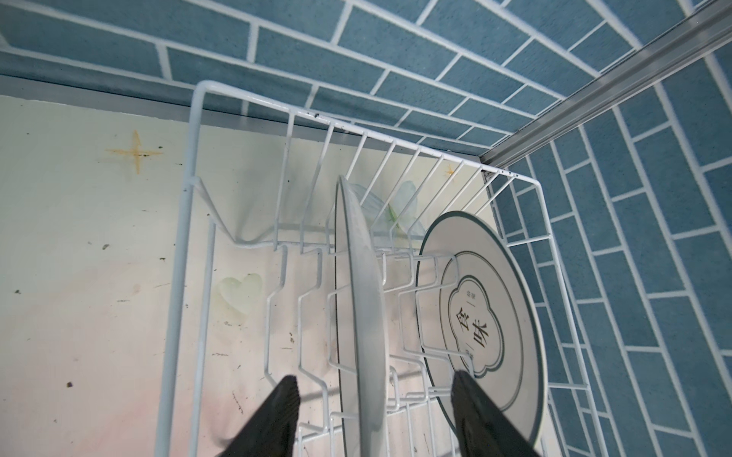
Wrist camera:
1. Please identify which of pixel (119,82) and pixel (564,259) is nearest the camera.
pixel (119,82)
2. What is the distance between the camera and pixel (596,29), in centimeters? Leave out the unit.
27.2
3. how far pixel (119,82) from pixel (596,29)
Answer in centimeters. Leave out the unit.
46.4
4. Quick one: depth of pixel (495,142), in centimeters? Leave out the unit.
46.8
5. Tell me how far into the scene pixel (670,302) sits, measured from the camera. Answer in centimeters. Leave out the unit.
32.0
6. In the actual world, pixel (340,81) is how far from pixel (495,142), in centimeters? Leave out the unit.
32.5
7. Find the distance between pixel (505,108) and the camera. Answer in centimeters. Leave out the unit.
37.5
